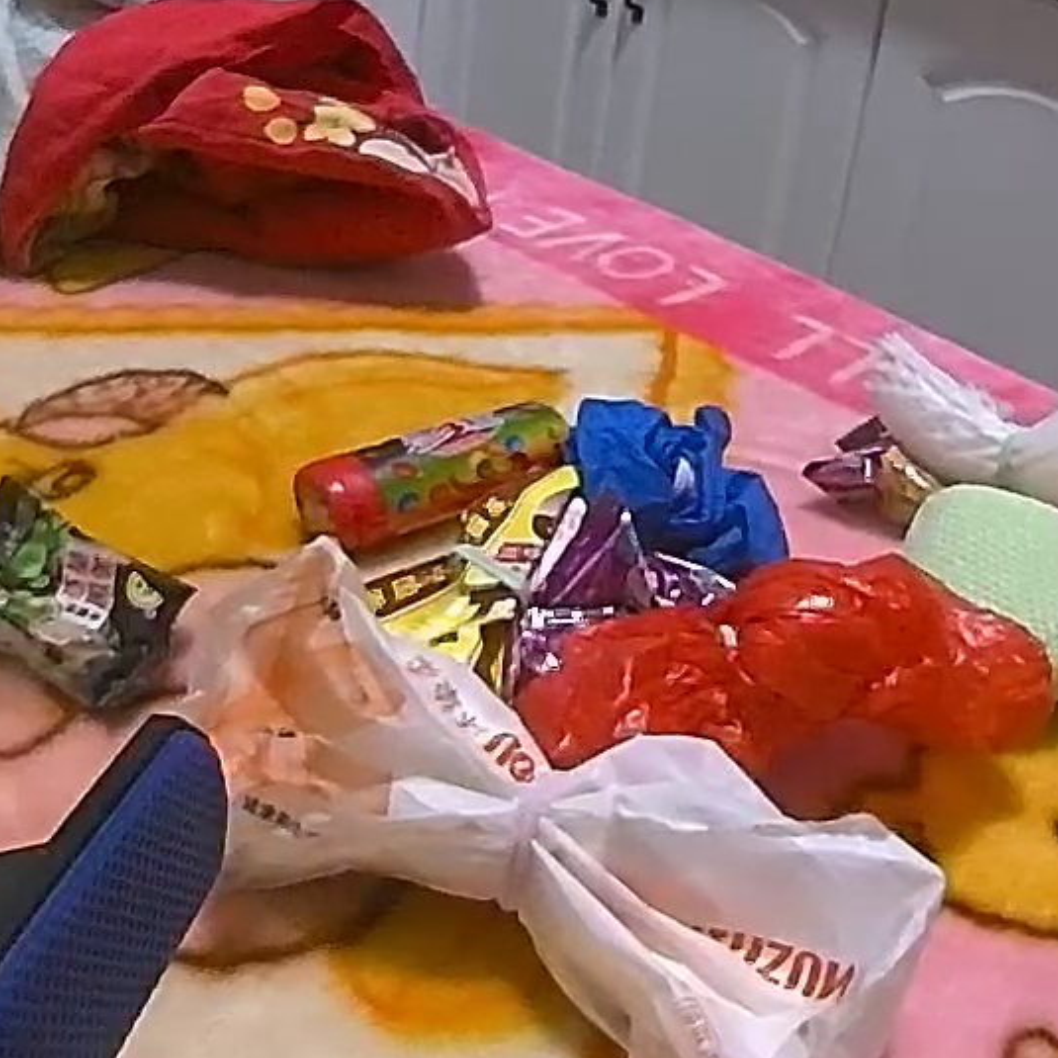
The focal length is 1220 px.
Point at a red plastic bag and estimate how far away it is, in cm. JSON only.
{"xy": [809, 671], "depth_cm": 28.1}
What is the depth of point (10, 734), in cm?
26.8
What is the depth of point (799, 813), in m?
0.299
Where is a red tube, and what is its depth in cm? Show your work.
Pixel: (434, 473)
Edges: (301, 520), (563, 442)
Span in pixels = sqrt((563 - 301)^2 + (520 - 442)^2) = 273 px
True span ≈ 8.9 cm
Depth = focal length * true span / span in pixels = 1220 * 8.9 / 273 = 39.8 cm
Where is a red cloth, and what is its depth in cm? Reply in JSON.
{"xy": [256, 137], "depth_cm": 48.2}
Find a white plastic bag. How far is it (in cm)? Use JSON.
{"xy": [631, 888], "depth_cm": 22.2}
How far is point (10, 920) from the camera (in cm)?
7.4
